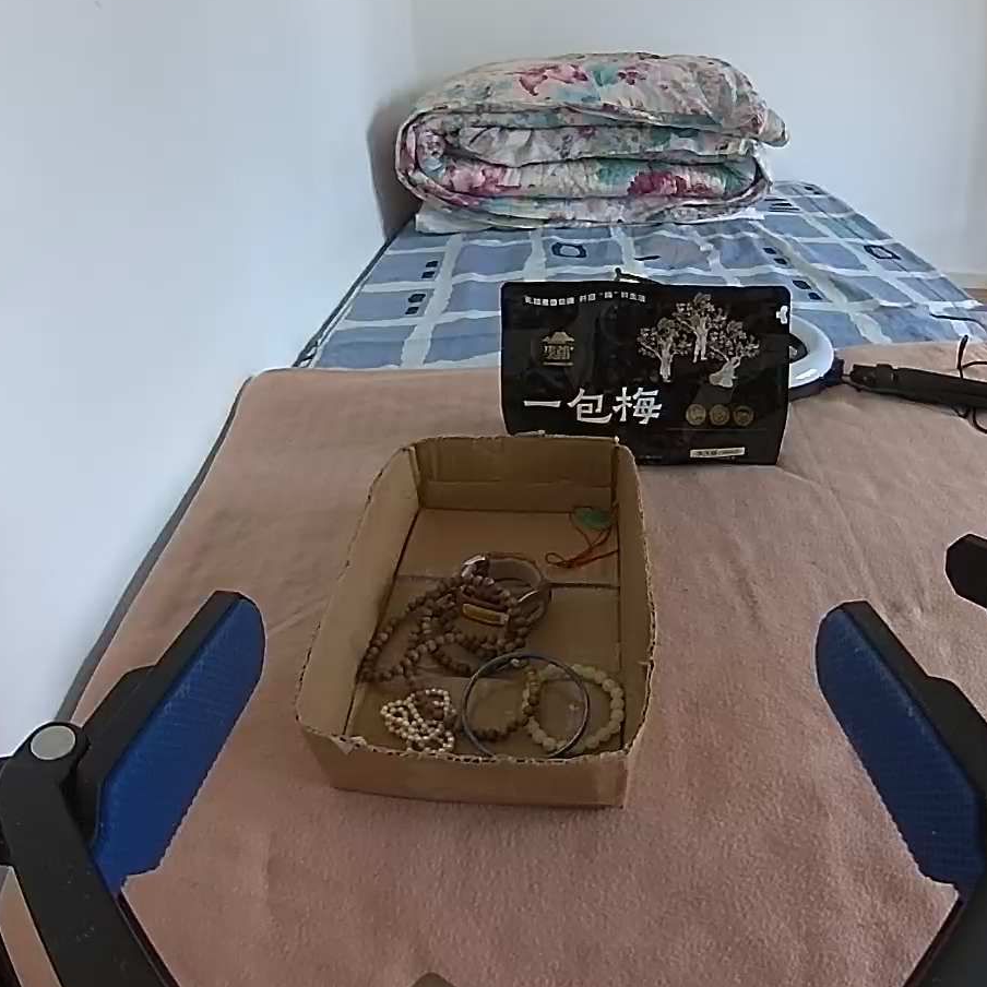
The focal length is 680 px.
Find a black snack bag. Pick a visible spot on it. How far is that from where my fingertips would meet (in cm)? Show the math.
Where the fingertips would meet: pixel (531, 584), depth ≈ 13.1 cm
Black snack bag: pixel (679, 369), depth ≈ 53.4 cm
Forward = object depth − fingertip depth = 53.4 − 13.1 = 40.3 cm
Right of the fingertips ≈ 11.9 cm
Down from the fingertips ≈ -6.7 cm
Distance = √(forward² + right² + down²) = √(40.3² + 11.9² + (-6.7)²) = 42.6 cm
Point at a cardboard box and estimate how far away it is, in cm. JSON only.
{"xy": [454, 497], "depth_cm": 51.1}
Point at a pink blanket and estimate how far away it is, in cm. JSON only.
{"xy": [709, 941], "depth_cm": 22.9}
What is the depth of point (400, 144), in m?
1.142
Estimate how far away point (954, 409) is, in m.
0.603
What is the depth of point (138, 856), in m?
0.062
